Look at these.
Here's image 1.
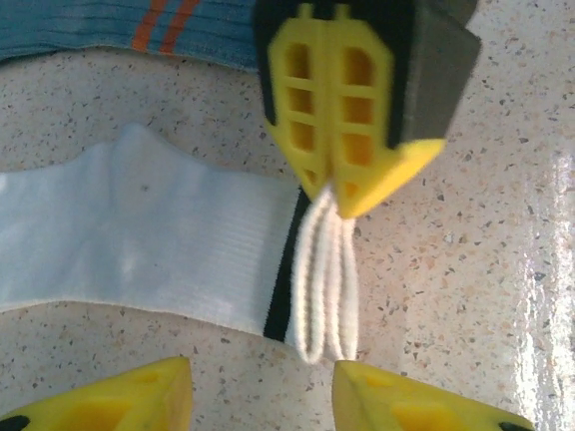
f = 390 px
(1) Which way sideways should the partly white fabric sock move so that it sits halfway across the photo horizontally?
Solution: right
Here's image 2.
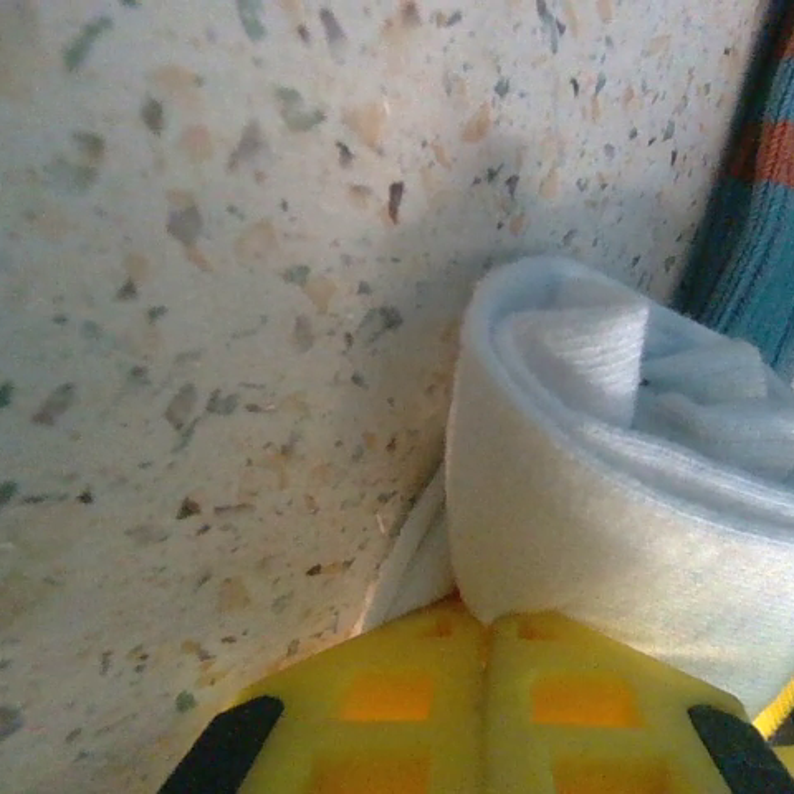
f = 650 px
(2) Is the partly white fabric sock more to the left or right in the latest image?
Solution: right
